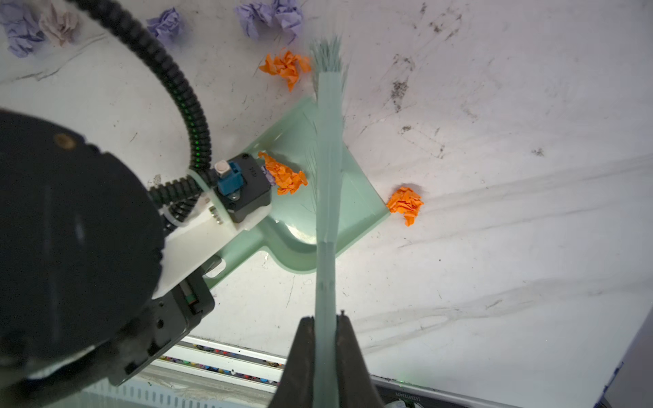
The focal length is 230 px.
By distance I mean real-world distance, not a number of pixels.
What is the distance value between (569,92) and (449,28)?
0.435 feet

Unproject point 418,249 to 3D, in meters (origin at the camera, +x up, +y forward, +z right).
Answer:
(-0.056, 0.264, 0.111)

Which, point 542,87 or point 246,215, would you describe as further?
point 542,87

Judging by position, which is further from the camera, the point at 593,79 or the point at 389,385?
the point at 389,385

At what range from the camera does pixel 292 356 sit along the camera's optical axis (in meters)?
0.07

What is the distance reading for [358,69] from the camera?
22.6 centimetres

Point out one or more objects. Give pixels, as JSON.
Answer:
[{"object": "brush", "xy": [329, 159]}]

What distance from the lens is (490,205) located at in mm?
249

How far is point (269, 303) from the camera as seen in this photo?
28.8cm

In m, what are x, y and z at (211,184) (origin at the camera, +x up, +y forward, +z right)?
(0.007, 0.124, -0.060)

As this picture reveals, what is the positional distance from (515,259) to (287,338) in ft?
0.95

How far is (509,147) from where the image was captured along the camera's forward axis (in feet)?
0.77

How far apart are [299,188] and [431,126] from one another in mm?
150

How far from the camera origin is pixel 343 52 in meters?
0.22

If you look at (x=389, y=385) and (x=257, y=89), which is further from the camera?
(x=389, y=385)

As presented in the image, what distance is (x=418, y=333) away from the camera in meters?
0.29

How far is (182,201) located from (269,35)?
0.18 metres

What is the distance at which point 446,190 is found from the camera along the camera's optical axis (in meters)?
0.25
